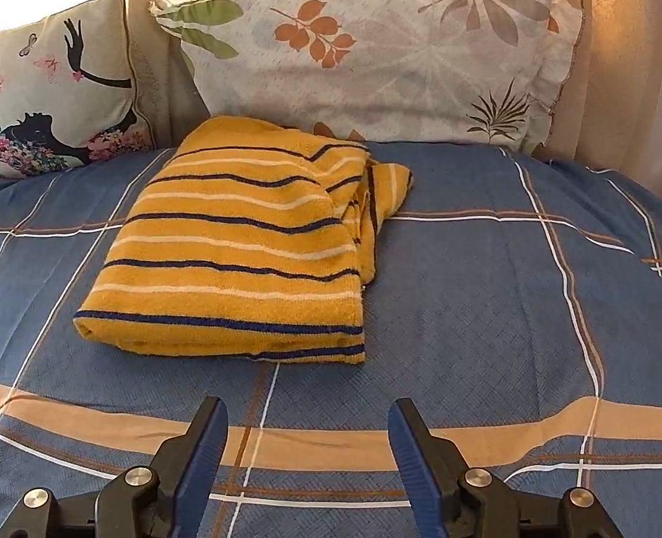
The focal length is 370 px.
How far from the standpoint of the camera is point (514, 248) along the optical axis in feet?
0.928

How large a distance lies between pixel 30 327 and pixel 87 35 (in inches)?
12.25

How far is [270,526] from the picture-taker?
154 millimetres

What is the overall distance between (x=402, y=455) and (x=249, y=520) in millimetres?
117

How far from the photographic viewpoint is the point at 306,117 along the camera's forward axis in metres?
0.411

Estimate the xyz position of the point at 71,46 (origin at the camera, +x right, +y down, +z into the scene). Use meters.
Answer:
(-0.277, -0.259, 0.276)

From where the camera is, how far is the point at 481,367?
217 millimetres

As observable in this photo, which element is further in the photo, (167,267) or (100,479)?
(167,267)

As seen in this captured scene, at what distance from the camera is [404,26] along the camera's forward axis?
0.308 m

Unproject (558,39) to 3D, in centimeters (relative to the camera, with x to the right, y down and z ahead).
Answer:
(25.4, -26.2, 29.1)

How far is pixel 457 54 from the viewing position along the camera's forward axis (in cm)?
32.2

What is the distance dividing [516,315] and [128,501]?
0.255 meters

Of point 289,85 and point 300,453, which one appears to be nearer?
point 300,453

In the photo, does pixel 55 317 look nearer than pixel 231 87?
Yes

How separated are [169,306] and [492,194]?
30.3 centimetres

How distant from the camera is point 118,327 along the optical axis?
204mm

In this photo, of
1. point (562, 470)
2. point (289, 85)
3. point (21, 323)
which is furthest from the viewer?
point (289, 85)

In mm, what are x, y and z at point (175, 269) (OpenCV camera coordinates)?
(-100, -2, 223)

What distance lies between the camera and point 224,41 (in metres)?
0.333

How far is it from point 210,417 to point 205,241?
0.531 feet

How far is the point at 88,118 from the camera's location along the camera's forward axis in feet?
1.201

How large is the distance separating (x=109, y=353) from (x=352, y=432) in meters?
0.180

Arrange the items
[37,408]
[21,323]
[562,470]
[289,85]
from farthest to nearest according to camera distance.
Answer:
[289,85]
[21,323]
[37,408]
[562,470]
